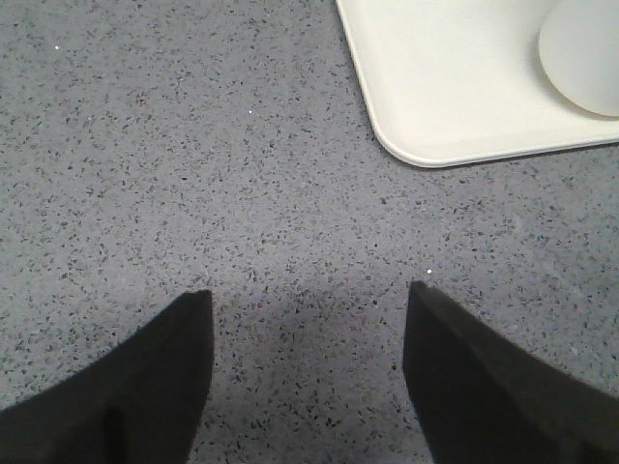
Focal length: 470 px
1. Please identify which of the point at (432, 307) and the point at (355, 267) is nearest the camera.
The point at (432, 307) is closest.
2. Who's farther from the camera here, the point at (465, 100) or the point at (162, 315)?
Farther: the point at (465, 100)
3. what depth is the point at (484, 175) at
About 28.5 cm.
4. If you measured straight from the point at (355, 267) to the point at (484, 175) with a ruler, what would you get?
Close to 9.9 cm.
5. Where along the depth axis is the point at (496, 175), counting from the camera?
That's 28.5 cm.
